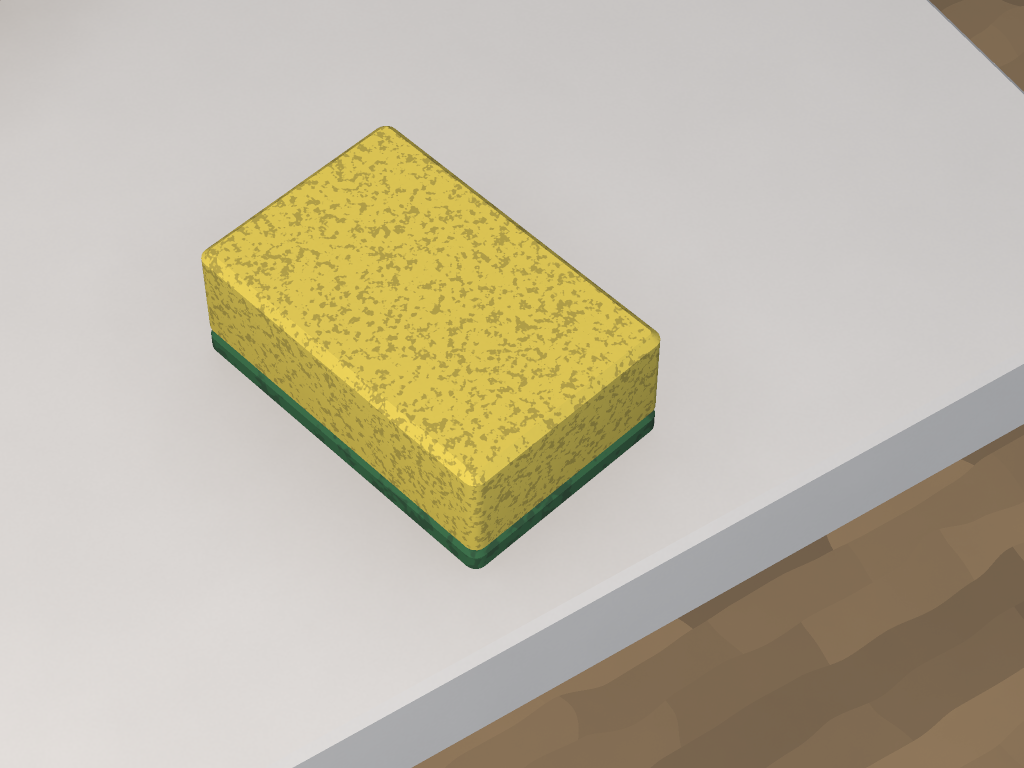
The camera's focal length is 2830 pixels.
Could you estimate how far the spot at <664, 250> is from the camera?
About 64.4 centimetres from the camera.
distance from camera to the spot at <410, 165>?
61.6 centimetres or so.
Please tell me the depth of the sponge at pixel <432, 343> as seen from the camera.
Around 58.6 centimetres.
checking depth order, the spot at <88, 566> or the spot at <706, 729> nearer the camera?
The spot at <88, 566> is nearer.
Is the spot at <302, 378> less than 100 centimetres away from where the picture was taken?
yes
